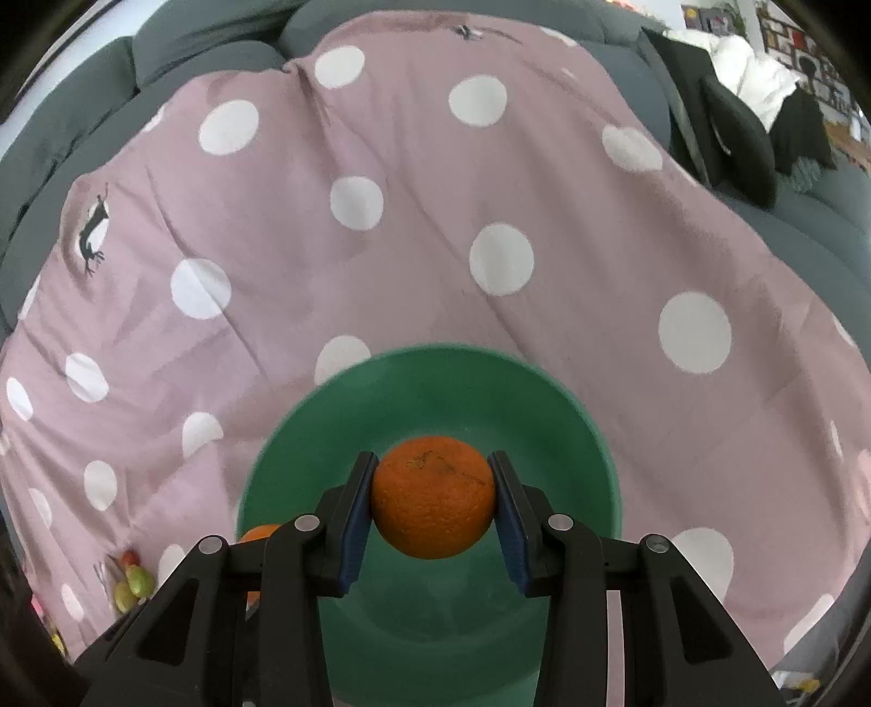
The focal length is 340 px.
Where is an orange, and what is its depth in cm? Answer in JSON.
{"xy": [434, 489], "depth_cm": 9.1}
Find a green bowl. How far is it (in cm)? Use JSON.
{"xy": [422, 632], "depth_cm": 16.0}
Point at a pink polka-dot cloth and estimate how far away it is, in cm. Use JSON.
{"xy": [418, 183], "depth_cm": 31.6}
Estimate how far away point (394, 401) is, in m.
0.235
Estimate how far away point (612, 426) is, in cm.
23.6
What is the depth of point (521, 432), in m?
0.210
